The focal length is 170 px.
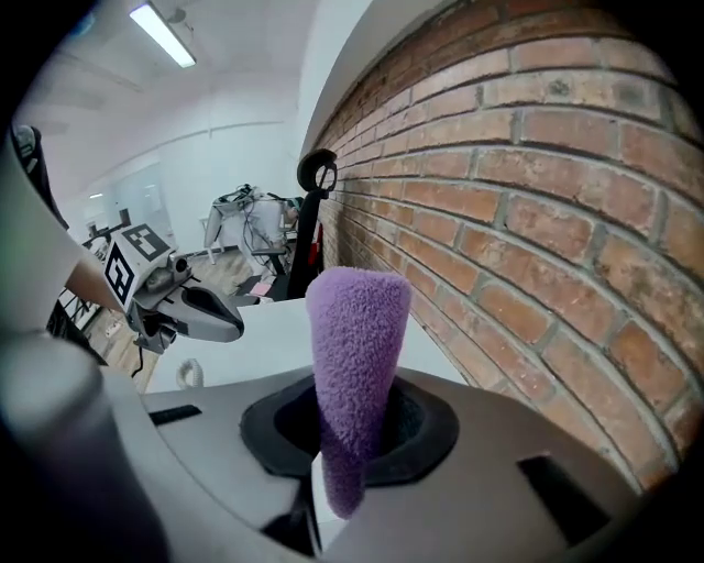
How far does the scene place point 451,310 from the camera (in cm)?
27.8

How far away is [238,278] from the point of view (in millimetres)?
1963

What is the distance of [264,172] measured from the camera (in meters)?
2.299

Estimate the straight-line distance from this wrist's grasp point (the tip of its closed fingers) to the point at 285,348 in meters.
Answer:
0.245

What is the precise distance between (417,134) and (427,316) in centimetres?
39.8

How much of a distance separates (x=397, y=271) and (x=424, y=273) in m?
0.103

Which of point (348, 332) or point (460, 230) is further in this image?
point (460, 230)

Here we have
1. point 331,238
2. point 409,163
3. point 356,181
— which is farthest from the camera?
point 331,238

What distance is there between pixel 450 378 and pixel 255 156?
3.401 m

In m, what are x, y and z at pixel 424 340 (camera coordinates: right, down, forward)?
(0.151, 0.128, 0.328)

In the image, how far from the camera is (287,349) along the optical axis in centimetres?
29.9

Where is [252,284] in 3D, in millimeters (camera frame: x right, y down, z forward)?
(-674, 24, 1013)

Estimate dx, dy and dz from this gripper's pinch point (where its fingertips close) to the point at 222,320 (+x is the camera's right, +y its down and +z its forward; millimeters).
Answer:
(-149, -5, 59)

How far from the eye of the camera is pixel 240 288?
3.203 feet

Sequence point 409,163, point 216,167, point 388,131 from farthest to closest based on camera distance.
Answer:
point 216,167
point 388,131
point 409,163

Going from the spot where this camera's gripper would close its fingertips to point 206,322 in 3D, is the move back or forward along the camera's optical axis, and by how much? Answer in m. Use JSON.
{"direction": "forward", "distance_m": 0.042}

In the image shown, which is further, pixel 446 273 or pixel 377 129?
pixel 377 129

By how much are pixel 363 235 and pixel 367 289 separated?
0.592m

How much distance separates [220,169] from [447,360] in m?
3.542

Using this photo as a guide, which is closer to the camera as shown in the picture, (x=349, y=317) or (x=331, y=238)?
(x=349, y=317)

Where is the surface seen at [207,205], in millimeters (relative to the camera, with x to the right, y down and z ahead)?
(-2528, -1314, 2183)

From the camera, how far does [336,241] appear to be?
1.053 m

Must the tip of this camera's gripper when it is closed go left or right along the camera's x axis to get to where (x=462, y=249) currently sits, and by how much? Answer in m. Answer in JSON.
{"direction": "right", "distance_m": 0.187}

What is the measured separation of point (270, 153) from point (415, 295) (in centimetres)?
317.8

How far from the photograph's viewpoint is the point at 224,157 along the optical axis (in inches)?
76.12

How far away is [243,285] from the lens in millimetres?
1004

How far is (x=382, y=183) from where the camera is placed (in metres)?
0.441
